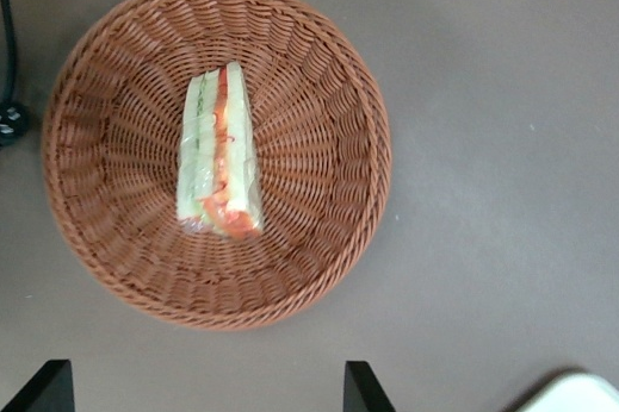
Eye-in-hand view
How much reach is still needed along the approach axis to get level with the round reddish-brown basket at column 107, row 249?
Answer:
26 cm.
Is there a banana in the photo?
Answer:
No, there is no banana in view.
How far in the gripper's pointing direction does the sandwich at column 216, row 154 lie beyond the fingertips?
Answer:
18 cm.
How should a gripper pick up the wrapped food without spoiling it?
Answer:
It should grip it gently by the sides so the soft food isn't squashed.
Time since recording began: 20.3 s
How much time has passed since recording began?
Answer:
20.3 s have passed since recording began.
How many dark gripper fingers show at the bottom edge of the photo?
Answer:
There are two dark gripper fingers.
